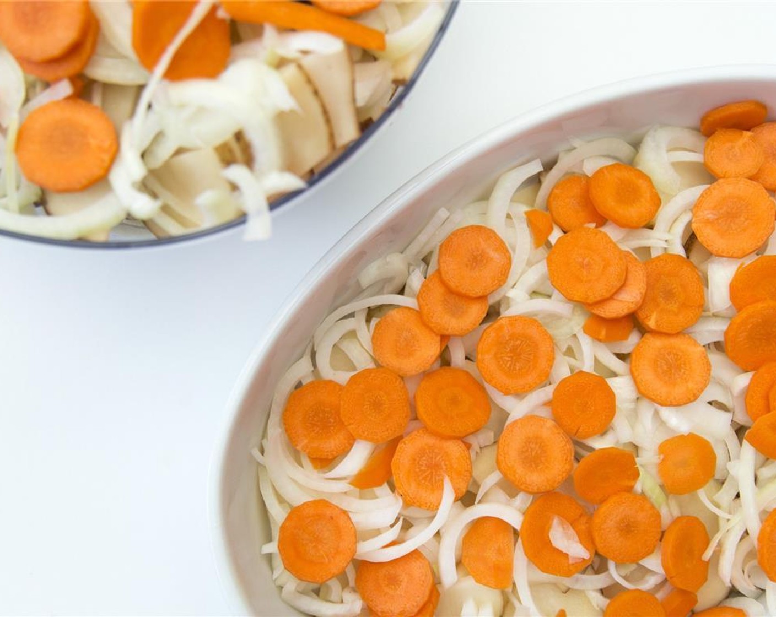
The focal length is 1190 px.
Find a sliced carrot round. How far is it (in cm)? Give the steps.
Position in the image: (66, 145)
Endpoints: (16, 156), (116, 134)
Apparent size = √((116 - 16)² + (156 - 134)²) = 102 px
Actual size ≈ 3.2 cm
Depth = focal length × actual size / apparent size = 1190 × 3.2 / 102 = 37.3 cm
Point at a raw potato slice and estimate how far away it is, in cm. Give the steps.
Position in the image: (303, 124)
Endpoints: (297, 64), (307, 172)
Apparent size = √((307 - 297)² + (172 - 64)²) = 108 px
Actual size ≈ 3.4 cm
Depth = focal length × actual size / apparent size = 1190 × 3.4 / 108 = 37.5 cm
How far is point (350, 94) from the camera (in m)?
0.376
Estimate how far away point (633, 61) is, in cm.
44.8
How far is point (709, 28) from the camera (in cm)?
45.0
